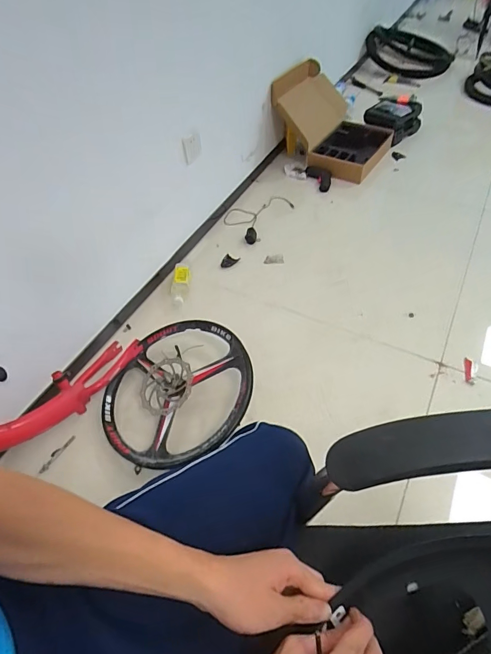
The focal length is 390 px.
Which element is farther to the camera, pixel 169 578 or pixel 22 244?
pixel 22 244

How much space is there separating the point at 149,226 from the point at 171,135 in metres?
0.29

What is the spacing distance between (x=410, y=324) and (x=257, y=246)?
0.62 m

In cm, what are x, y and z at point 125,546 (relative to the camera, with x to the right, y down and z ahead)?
(-10.3, 18.8, 33.9)

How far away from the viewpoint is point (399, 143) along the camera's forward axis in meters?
1.86

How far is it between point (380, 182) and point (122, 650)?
1.74 metres

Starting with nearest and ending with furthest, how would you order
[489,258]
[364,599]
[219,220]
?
1. [364,599]
2. [489,258]
3. [219,220]

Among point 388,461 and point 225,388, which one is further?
point 225,388

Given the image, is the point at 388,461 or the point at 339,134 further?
the point at 339,134

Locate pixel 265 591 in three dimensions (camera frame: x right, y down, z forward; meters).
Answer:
(0.018, 0.234, 0.349)

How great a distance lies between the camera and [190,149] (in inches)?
50.23

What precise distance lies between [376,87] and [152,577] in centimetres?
258.0

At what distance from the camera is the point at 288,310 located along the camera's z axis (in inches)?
50.39

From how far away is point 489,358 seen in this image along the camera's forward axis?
1.09 m

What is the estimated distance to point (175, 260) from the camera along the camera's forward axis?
1.44m

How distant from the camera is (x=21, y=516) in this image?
31.7 cm

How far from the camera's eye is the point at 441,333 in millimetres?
1159

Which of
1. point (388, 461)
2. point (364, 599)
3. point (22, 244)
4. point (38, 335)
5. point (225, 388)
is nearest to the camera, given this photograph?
point (388, 461)

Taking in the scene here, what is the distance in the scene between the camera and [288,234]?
5.008 feet

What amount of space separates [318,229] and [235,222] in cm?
33.4

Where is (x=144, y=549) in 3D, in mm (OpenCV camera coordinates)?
(-88, 193, 343)

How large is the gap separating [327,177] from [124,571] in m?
1.64

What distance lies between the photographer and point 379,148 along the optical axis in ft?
5.54
